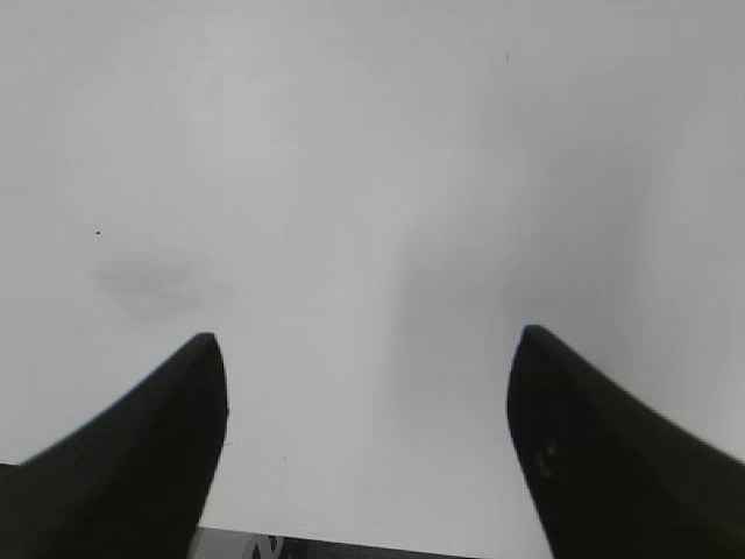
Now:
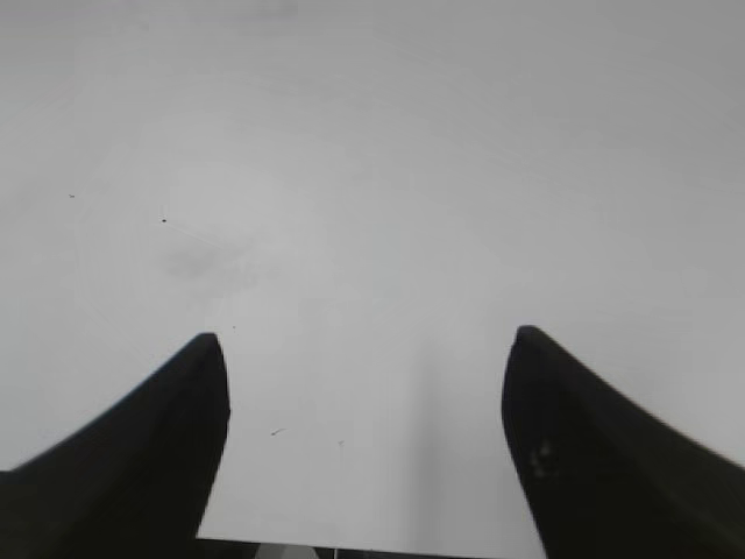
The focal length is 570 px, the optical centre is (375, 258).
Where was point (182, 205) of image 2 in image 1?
[124, 219]
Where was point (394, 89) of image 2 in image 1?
[355, 100]
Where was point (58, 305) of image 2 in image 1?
[8, 313]
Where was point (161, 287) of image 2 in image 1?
[109, 303]
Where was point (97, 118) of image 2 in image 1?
[20, 109]
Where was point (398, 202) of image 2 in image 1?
[353, 233]
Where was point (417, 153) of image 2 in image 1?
[376, 179]
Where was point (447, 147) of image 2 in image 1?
[409, 176]
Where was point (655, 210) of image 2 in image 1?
[616, 262]
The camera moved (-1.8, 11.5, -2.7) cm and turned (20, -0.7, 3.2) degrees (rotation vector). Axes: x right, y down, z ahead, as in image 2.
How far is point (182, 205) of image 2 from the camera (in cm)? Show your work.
Same point in image 1: (124, 219)
Lens distortion: small
With the camera's turn undone = (124, 219) rotated by (-20, 0.7, -3.2) degrees = (126, 437)
Parallax in y = 437 − 205 = 232 px
Pixels from centre = 437 − 258 = 179 px
Depth = (focal length × move down − pixels from centre × move ahead) ÷ parallax = (570 × 11.5 − 179 × (-2.7)) ÷ 232 = (6555 − (-483.3)) ÷ 232 = 7038.3 ÷ 232 = 30.3 cm
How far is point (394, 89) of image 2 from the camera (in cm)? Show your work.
Same point in image 1: (355, 100)
Lens distortion: small
With the camera's turn undone = (355, 100) rotated by (-20, 0.7, -3.2) degrees = (360, 304)
Parallax in y = 304 − 89 = 215 px
Pixels from centre = 304 − 258 = 46 px
Depth = (focal length × move down − pixels from centre × move ahead) ÷ parallax = (570 × 11.5 − 46 × (-2.7)) ÷ 215 = (6555 − (-124.2)) ÷ 215 = 6679.2 ÷ 215 = 31.1 cm
